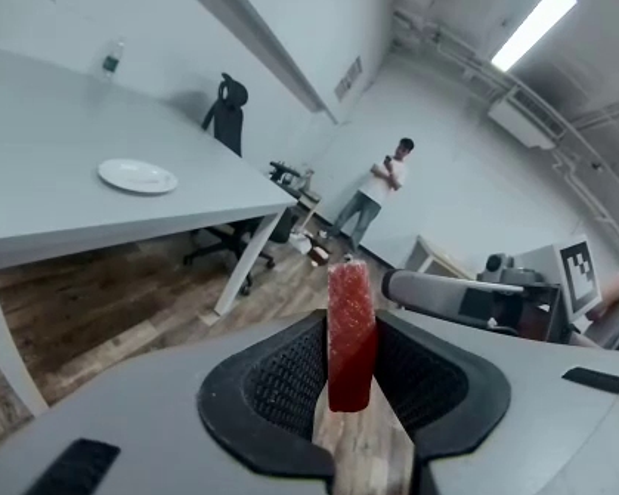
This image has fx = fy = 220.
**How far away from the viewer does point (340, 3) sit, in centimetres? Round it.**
111 centimetres

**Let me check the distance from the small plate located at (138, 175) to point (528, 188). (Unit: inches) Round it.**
163 inches

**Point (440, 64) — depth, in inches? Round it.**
87 inches

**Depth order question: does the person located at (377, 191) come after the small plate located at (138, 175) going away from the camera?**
yes

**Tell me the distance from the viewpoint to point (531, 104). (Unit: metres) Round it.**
1.47 metres

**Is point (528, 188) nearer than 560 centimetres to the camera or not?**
yes

